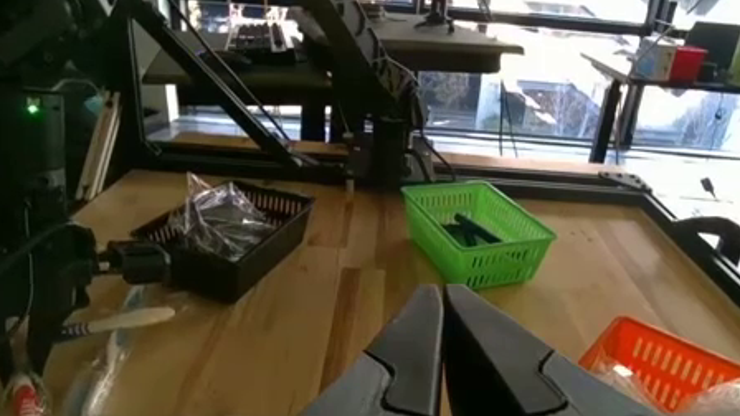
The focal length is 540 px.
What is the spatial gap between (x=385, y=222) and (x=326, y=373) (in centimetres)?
27.3

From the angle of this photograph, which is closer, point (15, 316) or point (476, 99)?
point (15, 316)

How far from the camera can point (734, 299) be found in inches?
20.77

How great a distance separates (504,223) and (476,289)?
0.10 meters

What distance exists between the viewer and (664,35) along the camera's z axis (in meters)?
2.38

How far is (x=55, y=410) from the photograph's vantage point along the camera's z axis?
0.36 meters

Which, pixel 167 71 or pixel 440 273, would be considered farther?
pixel 167 71

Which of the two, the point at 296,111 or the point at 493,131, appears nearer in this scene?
the point at 296,111

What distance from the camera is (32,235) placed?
316mm

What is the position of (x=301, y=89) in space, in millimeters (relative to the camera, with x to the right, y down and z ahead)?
(-134, -234, 1066)

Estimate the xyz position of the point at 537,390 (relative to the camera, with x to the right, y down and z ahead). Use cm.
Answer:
(2.0, 2.2, 6.2)

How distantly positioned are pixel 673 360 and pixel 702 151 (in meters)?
3.64

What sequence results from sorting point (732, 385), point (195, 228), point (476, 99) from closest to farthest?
point (732, 385) < point (195, 228) < point (476, 99)

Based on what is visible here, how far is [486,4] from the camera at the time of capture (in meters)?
3.31

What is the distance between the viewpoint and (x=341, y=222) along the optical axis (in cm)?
64.3

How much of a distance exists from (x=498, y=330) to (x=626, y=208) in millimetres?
740

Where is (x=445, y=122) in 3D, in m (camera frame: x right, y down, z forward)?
(0.506, -0.566, 3.538)

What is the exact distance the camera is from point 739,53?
84.33 inches

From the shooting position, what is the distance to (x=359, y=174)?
744 mm

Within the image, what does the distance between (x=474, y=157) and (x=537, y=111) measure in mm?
2815

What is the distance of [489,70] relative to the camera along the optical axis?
3.847 ft

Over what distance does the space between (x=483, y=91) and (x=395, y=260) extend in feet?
10.07

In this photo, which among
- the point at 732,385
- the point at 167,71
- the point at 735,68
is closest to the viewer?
the point at 732,385
